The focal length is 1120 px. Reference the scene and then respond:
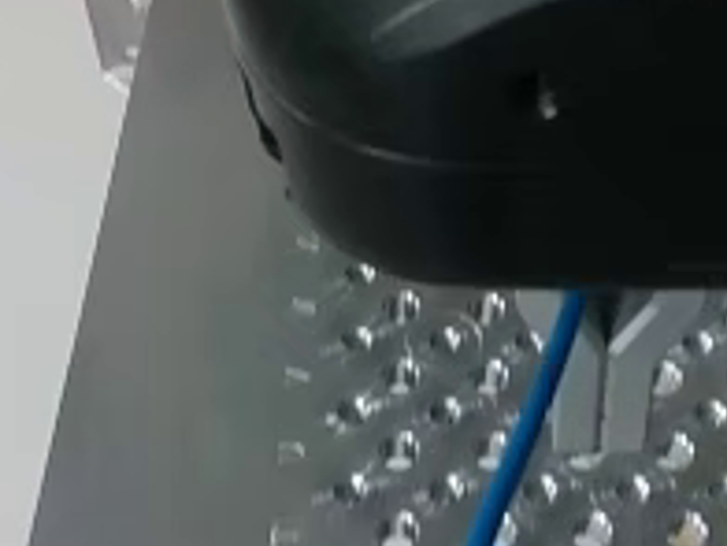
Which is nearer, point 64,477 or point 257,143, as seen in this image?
point 64,477

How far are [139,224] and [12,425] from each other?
0.188 feet

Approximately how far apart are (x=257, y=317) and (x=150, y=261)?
0.102 ft

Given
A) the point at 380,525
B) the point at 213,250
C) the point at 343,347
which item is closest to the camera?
the point at 380,525

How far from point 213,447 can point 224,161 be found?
0.086 meters

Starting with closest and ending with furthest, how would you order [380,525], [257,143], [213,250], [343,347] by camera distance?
[380,525] < [343,347] < [213,250] < [257,143]

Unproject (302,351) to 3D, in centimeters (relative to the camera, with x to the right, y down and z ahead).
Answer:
(-1.4, 1.8, 26.0)

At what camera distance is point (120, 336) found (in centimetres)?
26.4

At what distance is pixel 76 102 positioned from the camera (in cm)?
33.8

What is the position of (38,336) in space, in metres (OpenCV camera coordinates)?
(-0.075, 0.015, 0.276)

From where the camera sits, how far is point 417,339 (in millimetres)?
261

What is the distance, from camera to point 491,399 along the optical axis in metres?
0.249

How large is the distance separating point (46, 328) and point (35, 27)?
12.4 centimetres

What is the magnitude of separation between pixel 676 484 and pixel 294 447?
0.082 meters

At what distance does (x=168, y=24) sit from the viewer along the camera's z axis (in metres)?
0.336

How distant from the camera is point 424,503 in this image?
232 mm

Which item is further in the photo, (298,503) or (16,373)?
(16,373)

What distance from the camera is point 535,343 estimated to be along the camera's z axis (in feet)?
0.851

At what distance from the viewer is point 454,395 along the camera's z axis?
0.250 meters

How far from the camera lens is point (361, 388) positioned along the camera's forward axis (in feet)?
0.828

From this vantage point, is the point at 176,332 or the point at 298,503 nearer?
the point at 298,503

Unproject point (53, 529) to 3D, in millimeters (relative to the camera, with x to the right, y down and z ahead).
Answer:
(-61, 51, 233)
